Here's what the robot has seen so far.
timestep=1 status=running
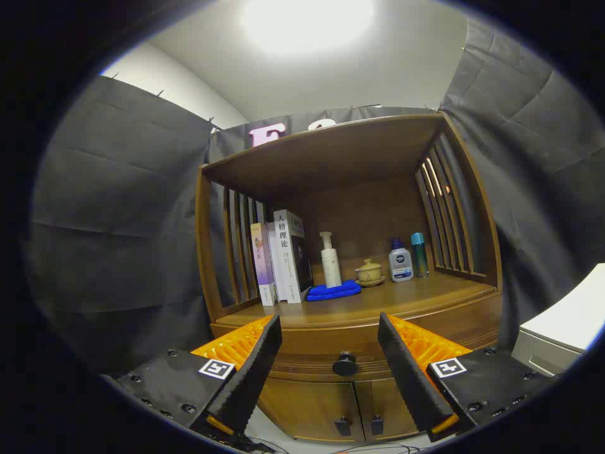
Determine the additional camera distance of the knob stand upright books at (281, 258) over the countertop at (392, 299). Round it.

Approximately 17 cm.

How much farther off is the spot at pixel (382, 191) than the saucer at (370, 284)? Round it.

Looks like 12 cm.

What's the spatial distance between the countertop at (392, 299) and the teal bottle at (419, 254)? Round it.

That's roughly 23 cm.

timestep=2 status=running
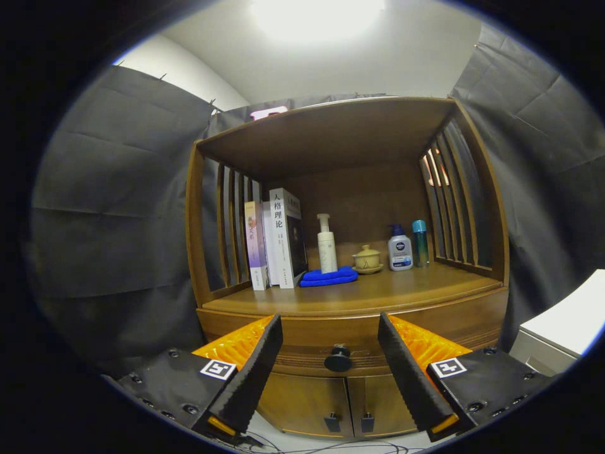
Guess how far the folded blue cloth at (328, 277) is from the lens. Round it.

It's about 46 cm away.

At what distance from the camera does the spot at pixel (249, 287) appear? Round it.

50 cm or so.

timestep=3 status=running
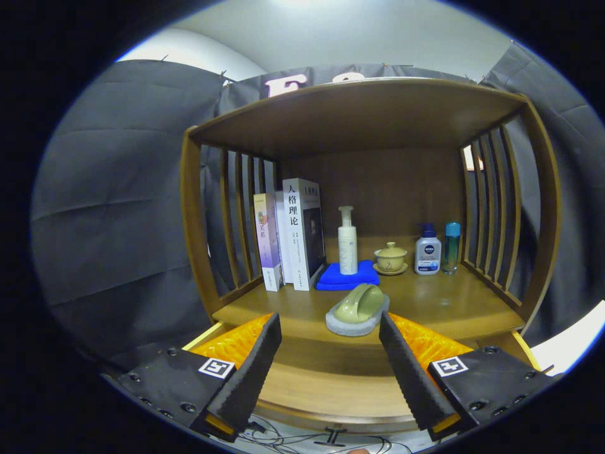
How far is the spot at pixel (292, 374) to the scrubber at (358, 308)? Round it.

Estimated: 19 cm.

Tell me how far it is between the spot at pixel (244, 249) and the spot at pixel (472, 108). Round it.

Roughly 55 cm.

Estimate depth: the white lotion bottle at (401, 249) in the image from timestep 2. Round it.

It's about 49 cm away.

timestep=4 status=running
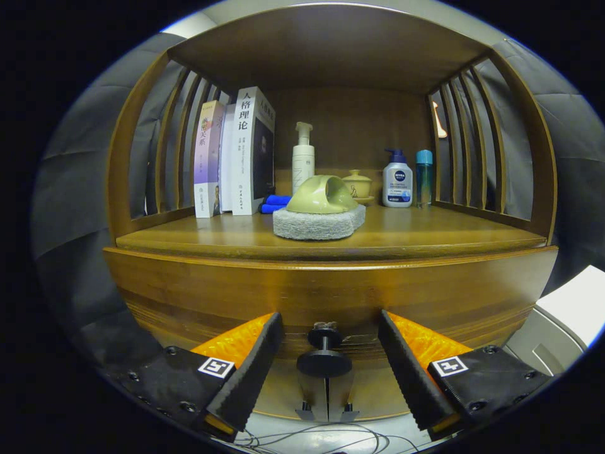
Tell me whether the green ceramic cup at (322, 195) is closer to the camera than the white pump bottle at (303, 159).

Yes

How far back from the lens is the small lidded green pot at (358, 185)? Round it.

Approximately 39 cm.

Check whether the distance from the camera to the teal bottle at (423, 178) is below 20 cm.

No

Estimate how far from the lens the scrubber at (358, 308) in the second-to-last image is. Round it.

Roughly 27 cm.

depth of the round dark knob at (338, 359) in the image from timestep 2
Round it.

Looks like 21 cm.

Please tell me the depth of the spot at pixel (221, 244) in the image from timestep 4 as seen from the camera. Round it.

The camera is 16 cm from the spot at pixel (221, 244) in the image from timestep 4.

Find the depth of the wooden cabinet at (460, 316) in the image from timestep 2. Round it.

That's 20 cm.

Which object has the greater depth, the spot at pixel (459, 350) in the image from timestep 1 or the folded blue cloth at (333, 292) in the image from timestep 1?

The folded blue cloth at (333, 292) in the image from timestep 1 lies farther out.

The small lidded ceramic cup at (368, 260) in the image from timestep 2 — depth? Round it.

51 cm or so.

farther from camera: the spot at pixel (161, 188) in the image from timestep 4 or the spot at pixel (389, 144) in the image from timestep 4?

The spot at pixel (389, 144) in the image from timestep 4 is further.

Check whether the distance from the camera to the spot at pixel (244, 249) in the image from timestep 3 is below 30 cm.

No

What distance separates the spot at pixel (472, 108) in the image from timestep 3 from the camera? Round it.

Close to 18 cm.

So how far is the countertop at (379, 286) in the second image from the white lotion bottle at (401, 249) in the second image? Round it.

That's roughly 18 cm.

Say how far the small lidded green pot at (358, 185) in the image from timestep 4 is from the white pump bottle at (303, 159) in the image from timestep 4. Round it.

~12 cm

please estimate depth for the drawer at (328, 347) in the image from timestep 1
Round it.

Depth: 25 cm.

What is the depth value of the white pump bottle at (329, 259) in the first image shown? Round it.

It's roughly 54 cm from the lens.

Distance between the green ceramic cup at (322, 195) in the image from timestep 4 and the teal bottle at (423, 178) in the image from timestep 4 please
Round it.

32 cm or so.

